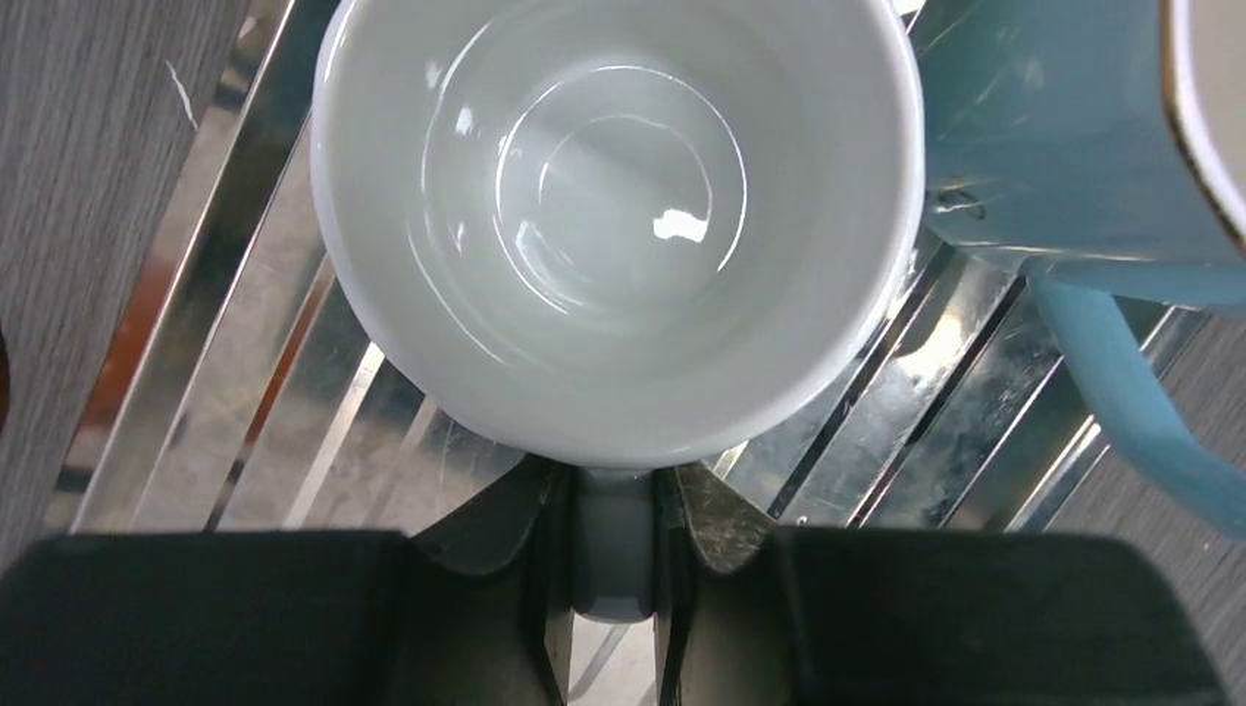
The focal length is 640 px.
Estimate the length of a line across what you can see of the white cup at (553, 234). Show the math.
Real size ≈ 8.6 cm
Endpoints: (323, 234), (914, 234)
Apparent size = 914 - 323 = 591 px
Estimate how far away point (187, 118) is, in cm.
17.8
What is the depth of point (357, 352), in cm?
18.8
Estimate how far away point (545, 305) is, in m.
0.13
